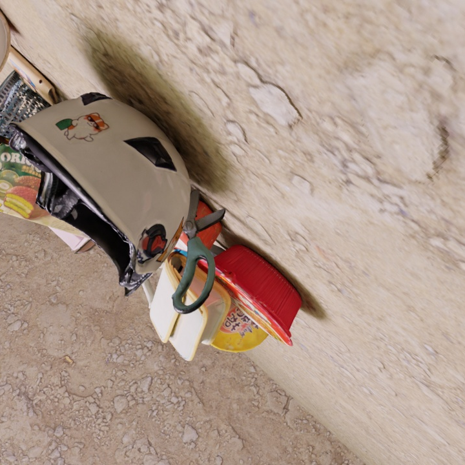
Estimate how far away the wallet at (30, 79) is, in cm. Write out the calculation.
Endpoints: (8, 54), (58, 102)
Real size ≈ 11.9 cm
Size in the image = √((58 - 8)² + (102 - 54)²) = 69 px
Focal length ≈ 590 px
Depth = focal length · real size / size in the image = 590 · 11.9 / 69 = 101.8 cm
